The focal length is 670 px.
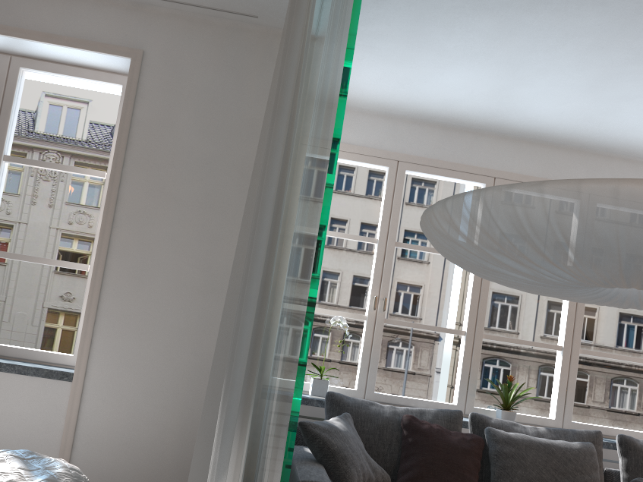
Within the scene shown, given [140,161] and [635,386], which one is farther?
[635,386]

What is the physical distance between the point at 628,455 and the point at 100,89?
102ft

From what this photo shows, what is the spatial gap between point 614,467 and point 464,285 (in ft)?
170

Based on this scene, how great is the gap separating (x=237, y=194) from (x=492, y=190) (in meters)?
1.94

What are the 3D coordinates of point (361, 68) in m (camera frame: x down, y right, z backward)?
(-1.02, 0.24, -4.05)

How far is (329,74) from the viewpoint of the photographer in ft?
3.48

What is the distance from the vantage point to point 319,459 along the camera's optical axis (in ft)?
10.8

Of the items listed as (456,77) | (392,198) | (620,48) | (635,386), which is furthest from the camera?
(635,386)

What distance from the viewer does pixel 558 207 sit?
175 cm

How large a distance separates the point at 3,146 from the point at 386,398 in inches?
110

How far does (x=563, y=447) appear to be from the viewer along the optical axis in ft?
12.3

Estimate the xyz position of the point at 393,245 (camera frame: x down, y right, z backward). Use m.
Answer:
(0.03, 0.49, -4.59)

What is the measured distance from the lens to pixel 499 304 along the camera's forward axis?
53.6 meters

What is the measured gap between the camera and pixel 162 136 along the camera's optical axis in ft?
11.8

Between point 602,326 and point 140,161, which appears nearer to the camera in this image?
point 140,161

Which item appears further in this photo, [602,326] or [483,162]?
[602,326]

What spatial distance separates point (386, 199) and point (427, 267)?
54.8 meters

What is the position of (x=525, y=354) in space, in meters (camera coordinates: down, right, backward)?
(8.86, 15.88, -51.84)

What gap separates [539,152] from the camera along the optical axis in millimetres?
4784

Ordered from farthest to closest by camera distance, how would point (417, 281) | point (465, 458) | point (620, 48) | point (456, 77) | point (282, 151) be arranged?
1. point (417, 281)
2. point (456, 77)
3. point (465, 458)
4. point (620, 48)
5. point (282, 151)

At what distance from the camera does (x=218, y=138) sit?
3617mm

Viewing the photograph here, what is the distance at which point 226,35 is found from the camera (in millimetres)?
3703

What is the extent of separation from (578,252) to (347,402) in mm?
2247
